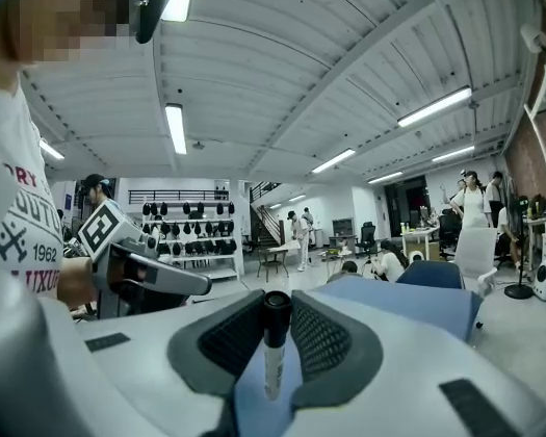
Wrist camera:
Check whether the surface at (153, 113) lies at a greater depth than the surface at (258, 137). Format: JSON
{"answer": false}
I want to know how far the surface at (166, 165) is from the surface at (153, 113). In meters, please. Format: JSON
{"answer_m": 1.80}
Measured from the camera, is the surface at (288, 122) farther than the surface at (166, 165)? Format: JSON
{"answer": false}
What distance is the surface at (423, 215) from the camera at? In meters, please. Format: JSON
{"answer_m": 3.00}
